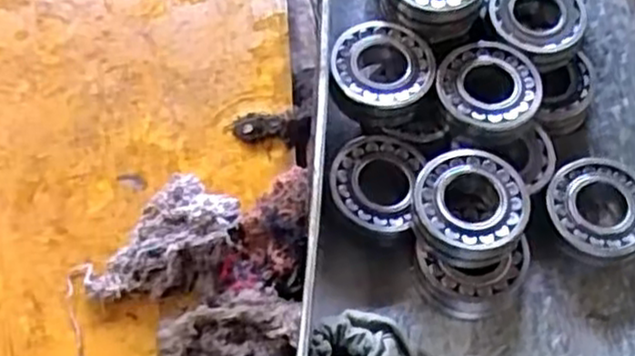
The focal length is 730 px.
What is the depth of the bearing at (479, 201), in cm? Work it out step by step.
Edge pixels: (471, 148), (471, 268)
Real span ≈ 11.9 cm
Apparent span = 268 - 148 = 120 px
Distance from the camera = focal length · real span / apparent span = 730 · 11.9 / 120 = 72.4 cm
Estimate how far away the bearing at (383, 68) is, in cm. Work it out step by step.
Edge pixels: (382, 20), (382, 125)
Real span ≈ 11.2 cm
Apparent span = 125 - 20 = 105 px
Distance from the camera = focal length · real span / apparent span = 730 · 11.2 / 105 = 77.9 cm
